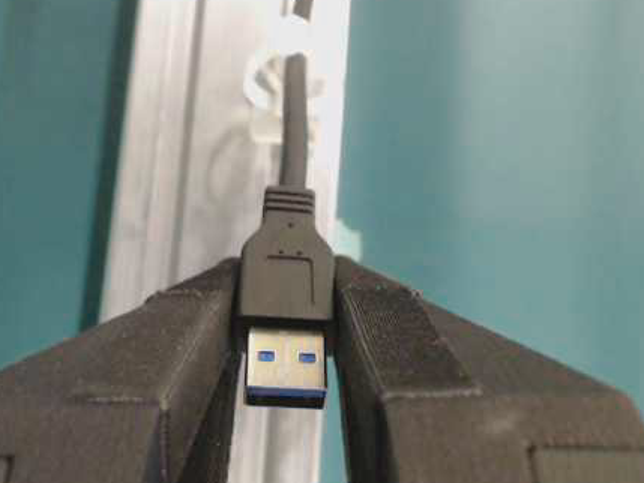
### From the camera, how far is the surface at (463, 137) in m?
0.295 meters

### From the camera, how far is the rail seen at (185, 152) in m?
0.268 meters

### Along the viewing direction, how far away is the surface at (240, 24) in m?
0.281 meters

### Tell me how far into the scene the surface at (57, 86) sits, measured from the camera. (Unit: m)
0.288 meters

